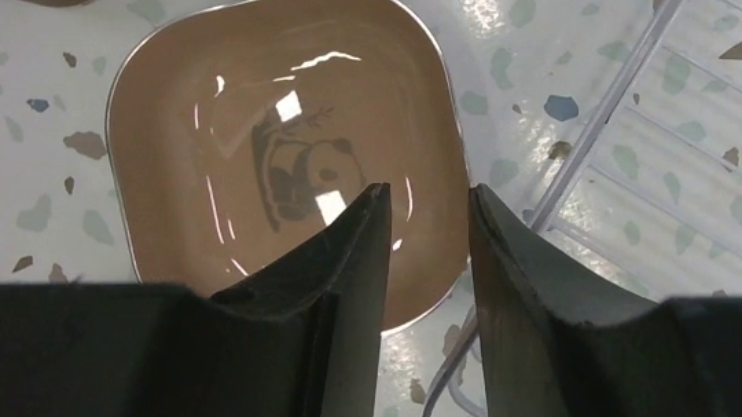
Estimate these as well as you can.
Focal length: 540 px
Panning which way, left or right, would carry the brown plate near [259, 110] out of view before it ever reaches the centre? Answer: Right.
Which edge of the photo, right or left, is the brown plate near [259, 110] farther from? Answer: Right.
